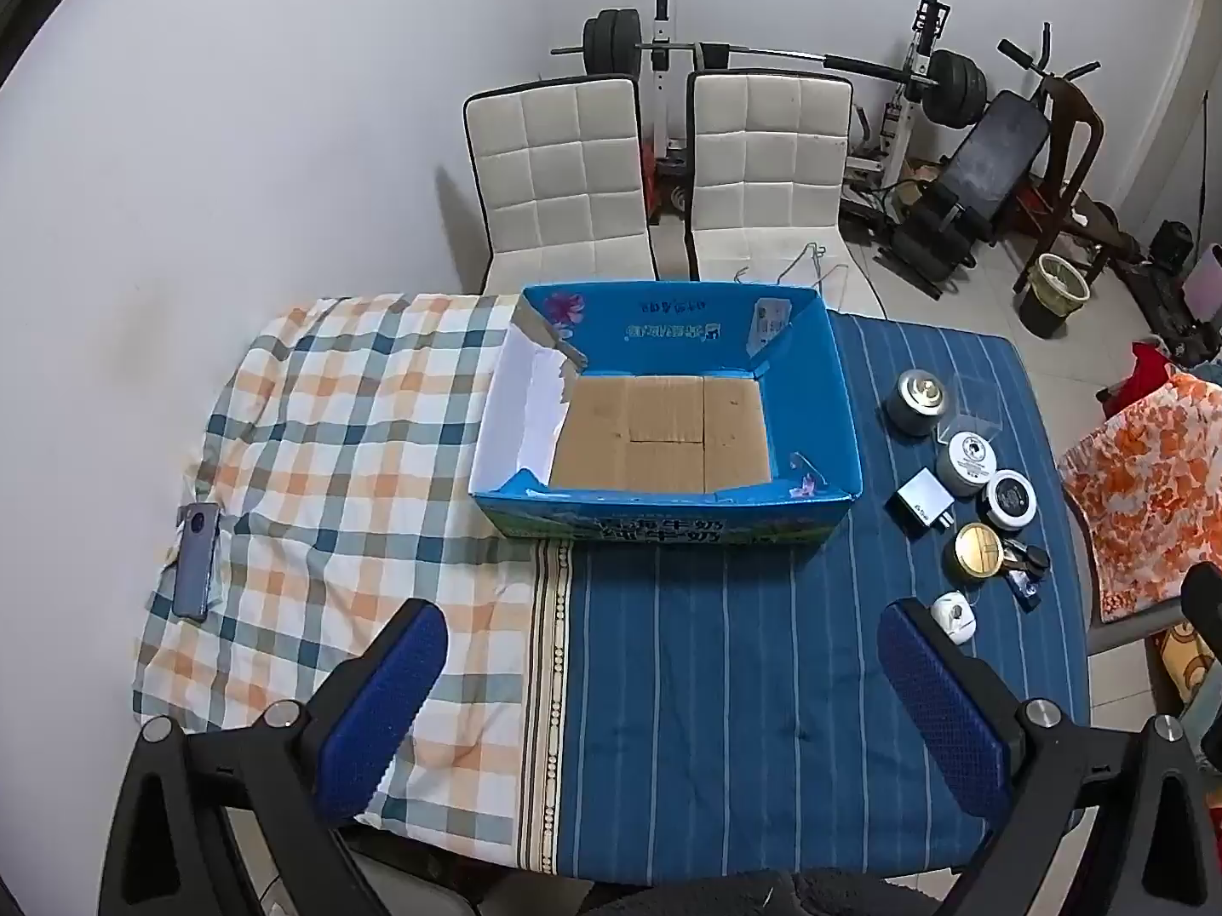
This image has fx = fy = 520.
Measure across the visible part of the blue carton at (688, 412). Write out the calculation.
Actual size ≈ 35.4 cm
Endpoints: (484, 412), (851, 412)
Apparent size = 851 - 484 = 367 px
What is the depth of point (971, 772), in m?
0.071
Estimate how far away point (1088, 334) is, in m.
1.695
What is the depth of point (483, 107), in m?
0.950
